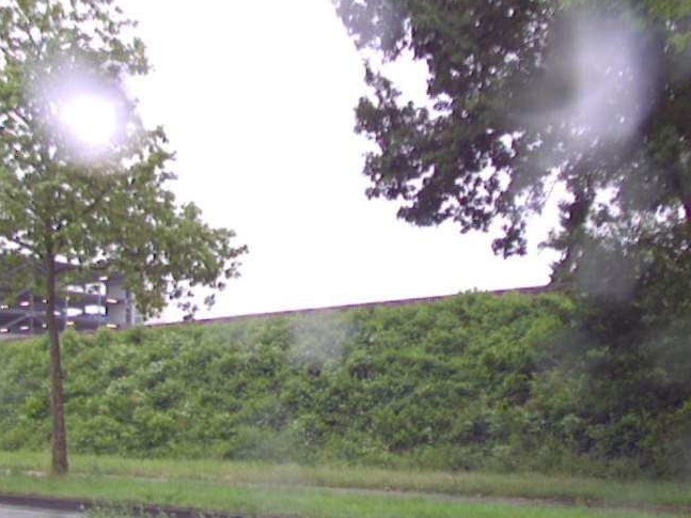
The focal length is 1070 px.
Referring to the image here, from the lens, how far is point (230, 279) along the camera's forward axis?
2465 centimetres

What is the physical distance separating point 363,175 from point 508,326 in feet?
41.7

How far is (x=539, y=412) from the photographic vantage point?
96.3 feet

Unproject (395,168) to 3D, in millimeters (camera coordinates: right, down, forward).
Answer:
(1081, -1904, 24006)

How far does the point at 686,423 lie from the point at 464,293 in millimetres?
12523

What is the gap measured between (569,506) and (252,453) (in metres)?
17.7

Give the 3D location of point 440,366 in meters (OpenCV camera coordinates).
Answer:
(2.96, 3.31, 33.48)

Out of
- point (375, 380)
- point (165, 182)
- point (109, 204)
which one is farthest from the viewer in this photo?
point (375, 380)

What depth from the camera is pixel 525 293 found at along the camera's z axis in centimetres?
3854

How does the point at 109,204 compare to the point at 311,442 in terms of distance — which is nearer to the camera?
the point at 109,204

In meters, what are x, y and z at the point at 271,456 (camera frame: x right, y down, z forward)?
(-2.26, 5.88, 32.16)

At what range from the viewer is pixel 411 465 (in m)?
28.7

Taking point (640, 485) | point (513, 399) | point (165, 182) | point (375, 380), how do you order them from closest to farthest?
point (165, 182), point (640, 485), point (513, 399), point (375, 380)

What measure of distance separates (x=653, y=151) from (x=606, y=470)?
917cm

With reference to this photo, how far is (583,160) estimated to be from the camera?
64.8 feet

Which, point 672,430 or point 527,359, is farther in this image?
point 527,359

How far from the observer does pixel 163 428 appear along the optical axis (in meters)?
36.0

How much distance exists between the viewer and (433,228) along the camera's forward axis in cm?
2577

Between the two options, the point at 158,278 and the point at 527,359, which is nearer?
the point at 158,278

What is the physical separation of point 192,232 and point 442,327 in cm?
1577

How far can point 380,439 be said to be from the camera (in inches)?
1216

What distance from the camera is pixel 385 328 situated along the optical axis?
3834cm

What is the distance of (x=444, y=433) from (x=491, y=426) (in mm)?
1513
